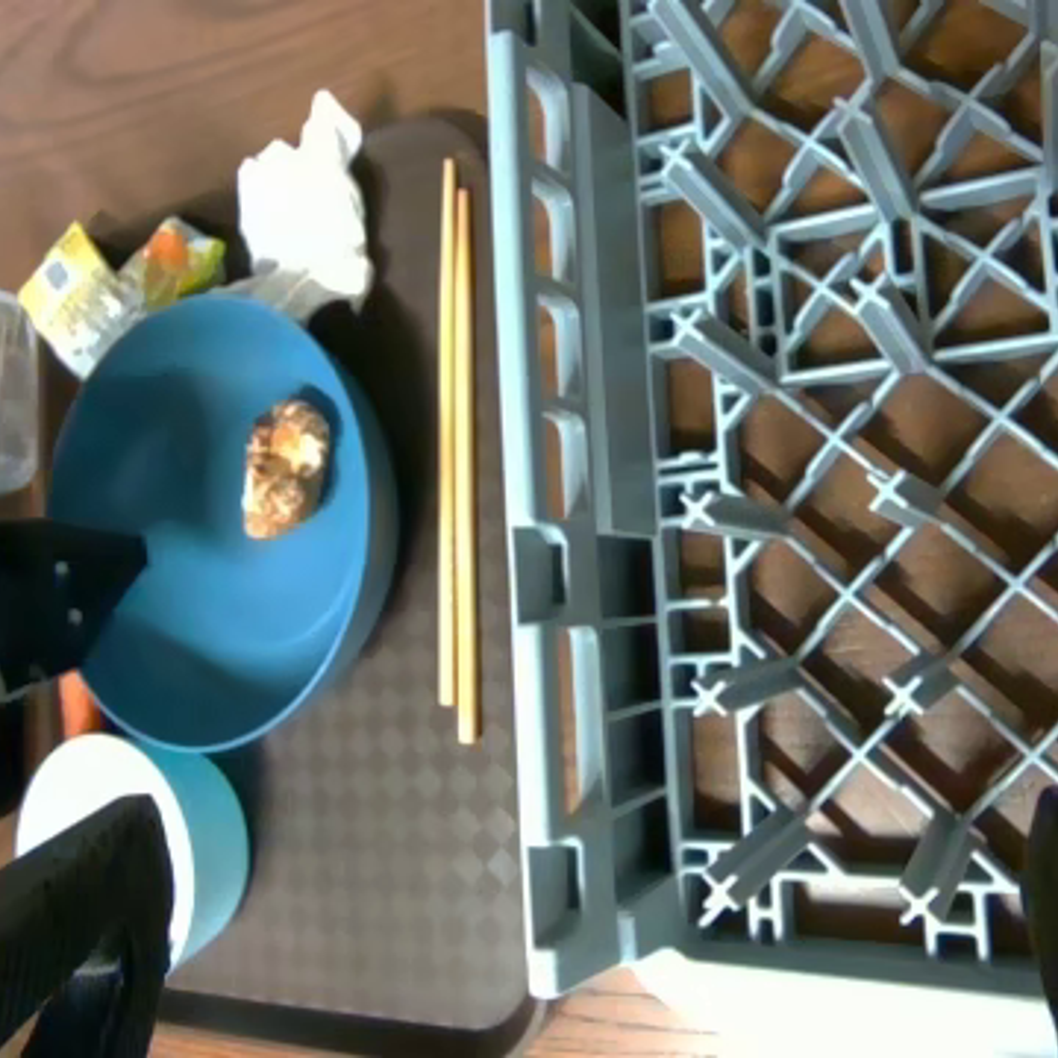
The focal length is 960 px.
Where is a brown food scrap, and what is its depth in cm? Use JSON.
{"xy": [286, 454], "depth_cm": 43.1}
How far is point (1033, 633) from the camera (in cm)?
30.9
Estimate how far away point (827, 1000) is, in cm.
31.1
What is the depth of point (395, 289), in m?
0.43
